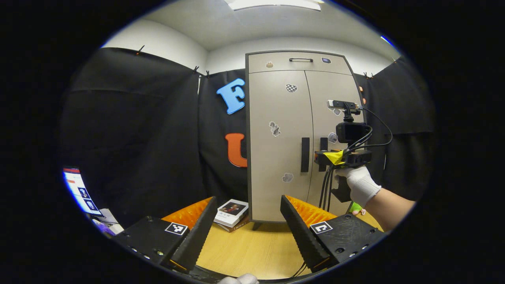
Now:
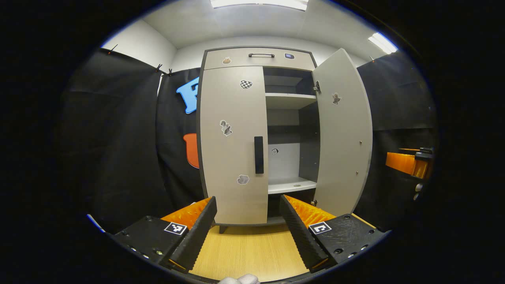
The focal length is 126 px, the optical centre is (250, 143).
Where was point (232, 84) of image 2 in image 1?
[278, 87]
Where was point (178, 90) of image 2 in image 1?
[218, 92]
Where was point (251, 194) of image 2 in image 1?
[293, 192]
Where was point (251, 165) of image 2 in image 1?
[298, 164]
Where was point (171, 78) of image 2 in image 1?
[209, 79]
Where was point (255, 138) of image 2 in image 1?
[303, 139]
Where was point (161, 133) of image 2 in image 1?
[203, 133]
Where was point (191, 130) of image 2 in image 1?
[234, 130]
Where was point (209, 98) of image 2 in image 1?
[257, 100]
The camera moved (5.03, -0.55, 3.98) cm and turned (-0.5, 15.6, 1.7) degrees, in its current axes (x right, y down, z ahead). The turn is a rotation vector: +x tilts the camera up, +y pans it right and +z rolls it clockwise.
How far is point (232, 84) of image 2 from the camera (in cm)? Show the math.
In image 1: (278, 87)
Lens distortion: too large to triangulate
Depth by eye ~ 44.5 cm
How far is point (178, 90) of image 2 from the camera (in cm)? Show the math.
In image 1: (218, 92)
Lens distortion: too large to triangulate
Depth by eye ~ 87.2 cm
